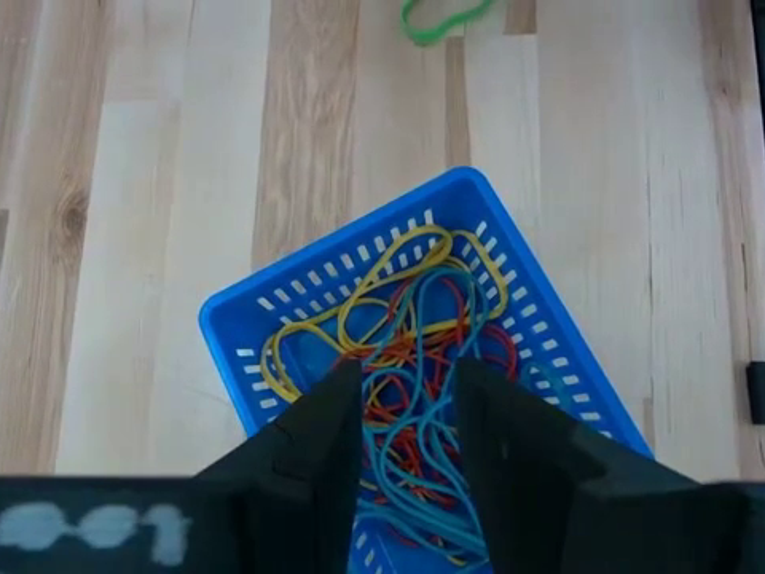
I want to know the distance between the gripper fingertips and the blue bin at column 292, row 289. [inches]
Around 3.9in to the blue bin at column 292, row 289.

